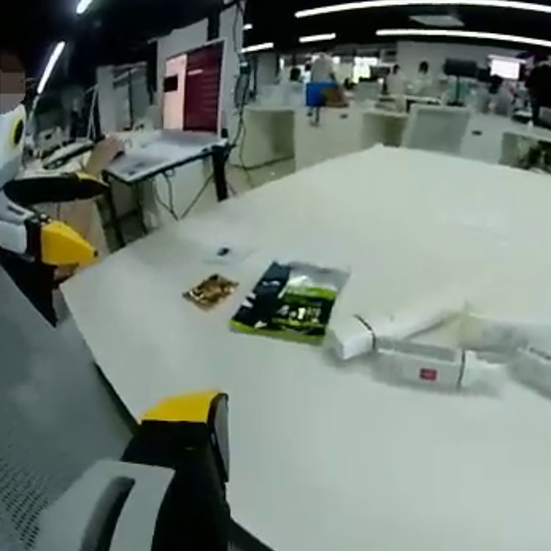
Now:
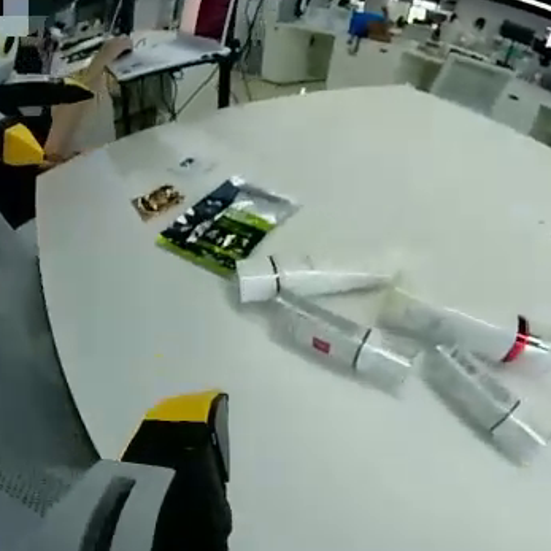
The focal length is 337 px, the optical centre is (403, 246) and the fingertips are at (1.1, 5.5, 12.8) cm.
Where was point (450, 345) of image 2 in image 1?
[525, 346]
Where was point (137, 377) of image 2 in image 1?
[278, 447]
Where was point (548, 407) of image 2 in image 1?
out of view
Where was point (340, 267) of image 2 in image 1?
[415, 311]
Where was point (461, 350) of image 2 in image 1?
[534, 347]
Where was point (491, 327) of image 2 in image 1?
[550, 324]
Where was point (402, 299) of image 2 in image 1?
[477, 322]
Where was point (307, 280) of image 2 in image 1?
[396, 328]
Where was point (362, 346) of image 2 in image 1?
[464, 366]
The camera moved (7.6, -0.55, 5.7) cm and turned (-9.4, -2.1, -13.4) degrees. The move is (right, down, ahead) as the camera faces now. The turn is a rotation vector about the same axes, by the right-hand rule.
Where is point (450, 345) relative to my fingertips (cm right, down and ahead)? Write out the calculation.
Same point in image 1: (525, 346)
Lens distortion: too large to triangulate
Depth by eye ≈ 26.3 cm
Right of the camera ≈ 3.8 cm
Down from the camera ≈ 8.0 cm
Offset = (right, down, depth) - fingertips = (3.8, 8.0, 26.3) - (1.1, 5.5, 12.8) = (2.7, 2.5, 13.5) cm
If I closed now, would that point be between the fingertips? no
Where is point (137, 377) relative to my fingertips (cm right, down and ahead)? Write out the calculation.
Same point in image 1: (278, 447)
Lens distortion: too large to triangulate
Depth by eye ≈ 18.7 cm
Right of the camera ≈ -20.8 cm
Down from the camera ≈ 10.3 cm
Offset = (right, down, depth) - fingertips = (-20.8, 10.3, 18.7) - (1.1, 5.5, 12.8) = (-21.9, 4.8, 5.9) cm
If I closed now, would that point be between the fingertips? no
